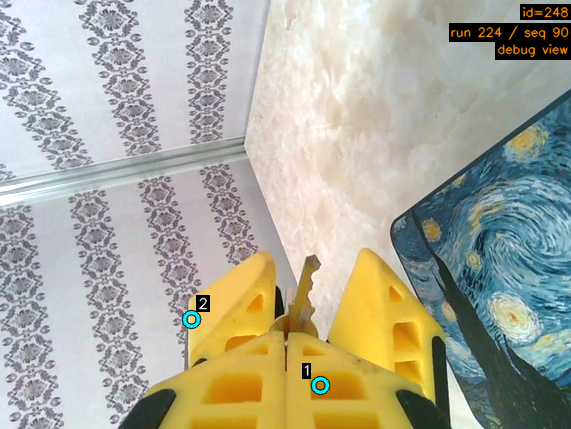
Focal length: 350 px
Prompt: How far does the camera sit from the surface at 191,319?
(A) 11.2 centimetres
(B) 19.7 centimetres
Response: (A)

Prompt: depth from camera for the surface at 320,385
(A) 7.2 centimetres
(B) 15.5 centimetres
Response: (A)

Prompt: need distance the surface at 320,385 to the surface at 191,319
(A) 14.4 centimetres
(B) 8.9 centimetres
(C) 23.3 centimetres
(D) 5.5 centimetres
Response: (D)

